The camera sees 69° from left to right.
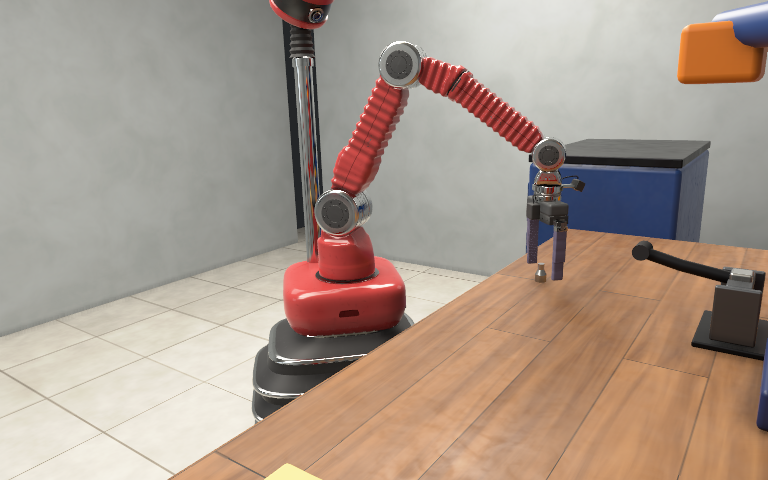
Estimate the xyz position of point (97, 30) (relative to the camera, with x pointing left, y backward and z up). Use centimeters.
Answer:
(182.1, -355.0, 133.2)

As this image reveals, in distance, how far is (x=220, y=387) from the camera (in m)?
2.64

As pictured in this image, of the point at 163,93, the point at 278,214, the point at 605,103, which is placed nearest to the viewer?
the point at 605,103

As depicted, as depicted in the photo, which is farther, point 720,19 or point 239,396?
point 239,396

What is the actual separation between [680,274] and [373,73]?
130.50 inches

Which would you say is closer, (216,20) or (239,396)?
(239,396)

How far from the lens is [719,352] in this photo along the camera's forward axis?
0.99m

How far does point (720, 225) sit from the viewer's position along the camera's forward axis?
3.17 meters

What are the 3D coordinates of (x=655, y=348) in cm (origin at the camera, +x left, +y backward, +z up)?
(-49.1, -101.0, -19.6)

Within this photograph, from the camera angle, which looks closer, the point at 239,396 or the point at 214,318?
the point at 239,396

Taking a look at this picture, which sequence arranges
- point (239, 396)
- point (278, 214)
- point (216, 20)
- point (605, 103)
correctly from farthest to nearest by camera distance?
1. point (278, 214)
2. point (216, 20)
3. point (605, 103)
4. point (239, 396)

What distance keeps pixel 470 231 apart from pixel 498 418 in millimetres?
3358

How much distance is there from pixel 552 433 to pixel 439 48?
3563 mm

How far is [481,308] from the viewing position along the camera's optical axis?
1.23 meters

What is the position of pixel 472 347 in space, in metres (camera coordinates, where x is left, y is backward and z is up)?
(-0.164, -1.038, -0.200)

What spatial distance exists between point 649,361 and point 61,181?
357.3 cm

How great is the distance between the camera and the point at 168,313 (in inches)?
141.47

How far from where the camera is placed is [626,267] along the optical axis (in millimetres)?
1474

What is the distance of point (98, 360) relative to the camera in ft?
9.71

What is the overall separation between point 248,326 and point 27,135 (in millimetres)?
1721

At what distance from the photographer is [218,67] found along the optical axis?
14.179 feet

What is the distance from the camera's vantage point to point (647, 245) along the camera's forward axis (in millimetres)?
1096

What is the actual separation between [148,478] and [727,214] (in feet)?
10.38
